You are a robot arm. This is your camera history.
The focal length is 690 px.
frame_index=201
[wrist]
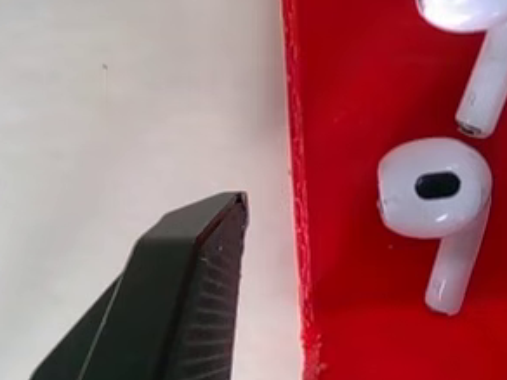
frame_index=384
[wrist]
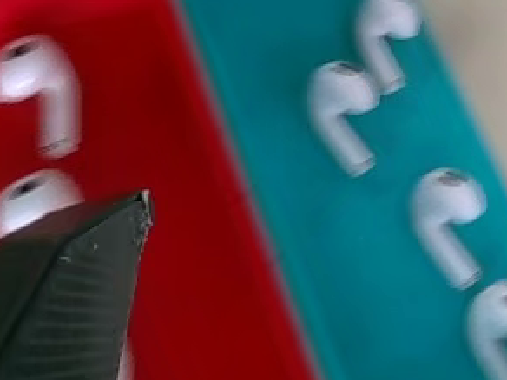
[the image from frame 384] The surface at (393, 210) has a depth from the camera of 225mm.
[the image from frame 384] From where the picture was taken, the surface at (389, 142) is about 233mm away.
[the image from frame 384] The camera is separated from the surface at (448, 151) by 232mm.
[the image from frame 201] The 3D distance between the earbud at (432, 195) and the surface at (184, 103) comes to 46mm.
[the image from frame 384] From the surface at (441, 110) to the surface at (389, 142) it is 24mm.
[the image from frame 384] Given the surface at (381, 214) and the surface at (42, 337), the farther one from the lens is the surface at (381, 214).
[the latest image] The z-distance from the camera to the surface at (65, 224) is 84mm.
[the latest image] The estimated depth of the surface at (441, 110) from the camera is 238mm.
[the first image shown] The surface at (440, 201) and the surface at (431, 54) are 25mm apart.
